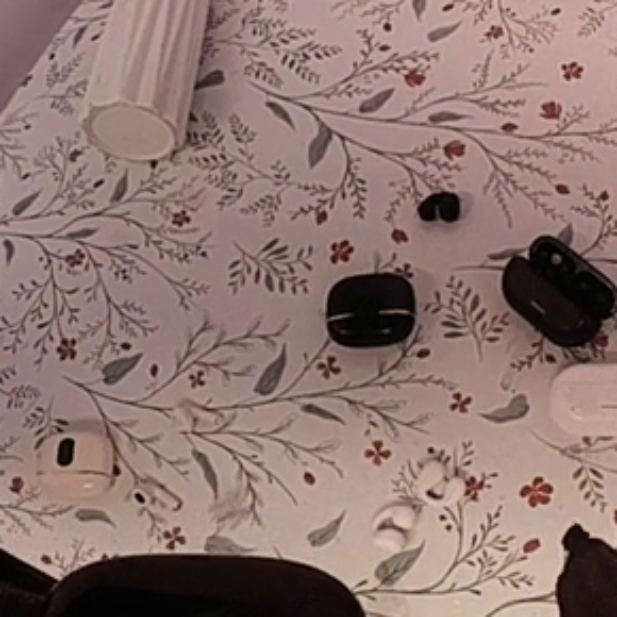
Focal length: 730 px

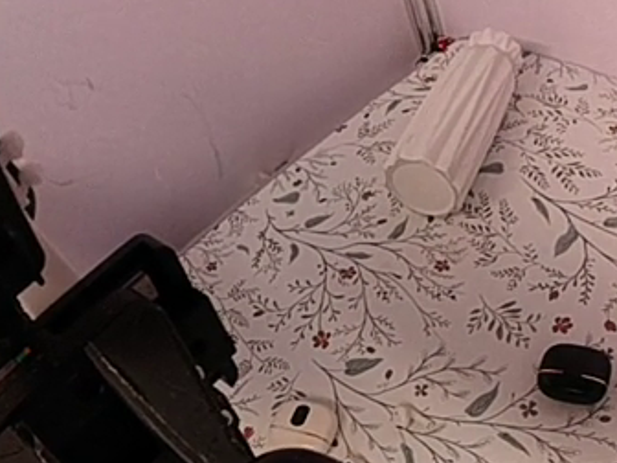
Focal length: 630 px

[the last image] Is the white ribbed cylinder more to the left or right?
right

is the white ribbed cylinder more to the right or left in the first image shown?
left

